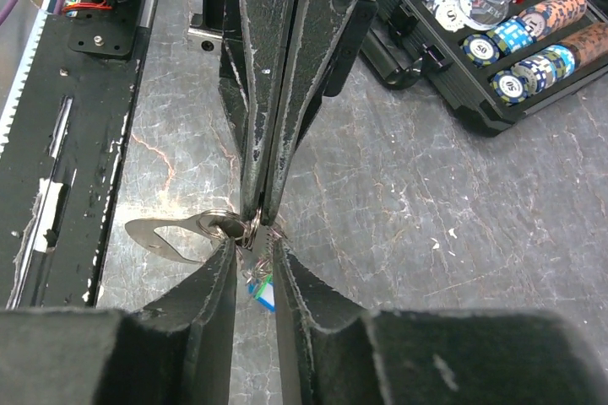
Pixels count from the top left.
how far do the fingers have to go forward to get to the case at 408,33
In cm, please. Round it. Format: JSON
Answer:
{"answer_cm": 34}
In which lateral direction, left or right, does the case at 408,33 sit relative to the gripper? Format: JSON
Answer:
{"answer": "right"}
